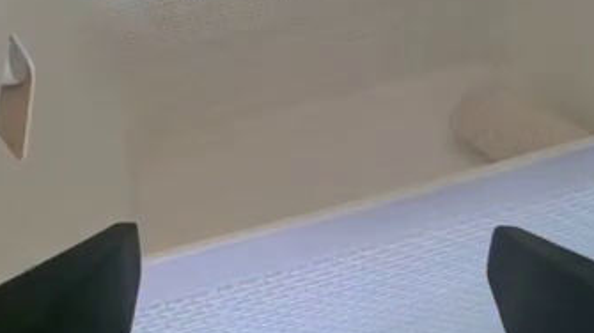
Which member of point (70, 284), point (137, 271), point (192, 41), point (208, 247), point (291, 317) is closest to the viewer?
point (70, 284)

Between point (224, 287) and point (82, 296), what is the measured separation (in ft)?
0.312

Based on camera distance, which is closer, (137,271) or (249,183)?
(137,271)

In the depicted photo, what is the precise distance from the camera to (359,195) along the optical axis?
427mm

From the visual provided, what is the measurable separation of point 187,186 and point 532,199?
313mm

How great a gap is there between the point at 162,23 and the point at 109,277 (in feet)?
1.197

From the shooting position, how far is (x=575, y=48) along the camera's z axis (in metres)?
0.430

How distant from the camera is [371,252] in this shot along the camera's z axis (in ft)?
0.592

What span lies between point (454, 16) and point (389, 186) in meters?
0.161

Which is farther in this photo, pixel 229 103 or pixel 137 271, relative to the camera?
pixel 229 103

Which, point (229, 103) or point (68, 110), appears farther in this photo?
point (229, 103)

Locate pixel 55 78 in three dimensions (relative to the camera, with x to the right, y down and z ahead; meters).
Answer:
(-0.143, -0.052, 0.326)

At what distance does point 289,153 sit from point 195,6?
0.136 metres

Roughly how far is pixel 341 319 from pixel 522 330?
12.2 centimetres

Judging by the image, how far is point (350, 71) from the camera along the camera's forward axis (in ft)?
1.626

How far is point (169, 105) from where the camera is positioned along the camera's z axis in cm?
47.7

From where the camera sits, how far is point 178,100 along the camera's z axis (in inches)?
18.78

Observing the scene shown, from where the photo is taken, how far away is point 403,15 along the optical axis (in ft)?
1.545

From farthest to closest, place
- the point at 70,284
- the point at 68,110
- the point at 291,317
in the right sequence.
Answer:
the point at 68,110 > the point at 291,317 > the point at 70,284

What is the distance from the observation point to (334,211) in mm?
160

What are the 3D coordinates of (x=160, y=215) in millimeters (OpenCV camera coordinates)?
(-106, 38, 434)

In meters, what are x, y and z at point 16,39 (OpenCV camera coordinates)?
(-0.143, -0.065, 0.280)

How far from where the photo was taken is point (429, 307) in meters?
0.225
